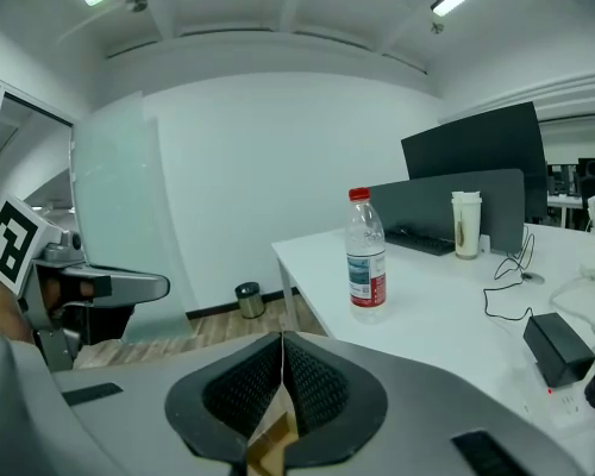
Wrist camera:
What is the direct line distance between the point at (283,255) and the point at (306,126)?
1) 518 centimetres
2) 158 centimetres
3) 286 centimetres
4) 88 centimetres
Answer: 2
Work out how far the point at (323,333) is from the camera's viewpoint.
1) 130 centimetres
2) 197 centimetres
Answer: 1
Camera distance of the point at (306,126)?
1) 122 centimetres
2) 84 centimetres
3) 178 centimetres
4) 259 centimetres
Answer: 3
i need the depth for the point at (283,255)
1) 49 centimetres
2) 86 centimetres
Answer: 2
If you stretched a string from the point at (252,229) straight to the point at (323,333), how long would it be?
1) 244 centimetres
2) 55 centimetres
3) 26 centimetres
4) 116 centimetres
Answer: 4
